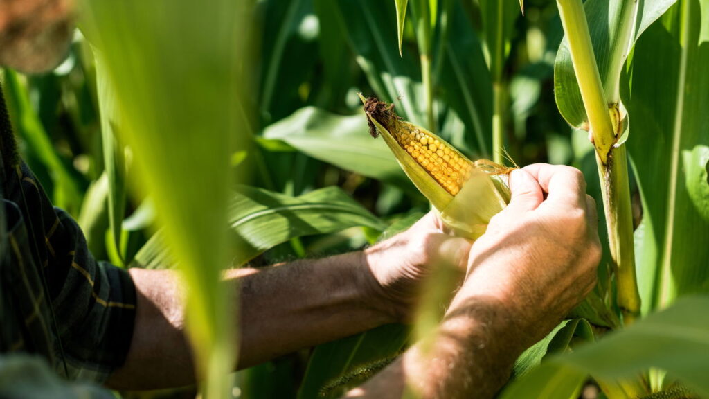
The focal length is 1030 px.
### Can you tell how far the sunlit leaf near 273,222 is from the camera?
115.9 centimeters.

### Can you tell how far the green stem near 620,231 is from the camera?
93.3 centimeters.

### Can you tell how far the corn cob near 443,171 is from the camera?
95.0 centimeters.

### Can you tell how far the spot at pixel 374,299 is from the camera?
108.9 centimeters.

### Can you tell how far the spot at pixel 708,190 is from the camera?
102.1 centimeters.

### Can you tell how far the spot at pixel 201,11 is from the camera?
50.0 centimeters.

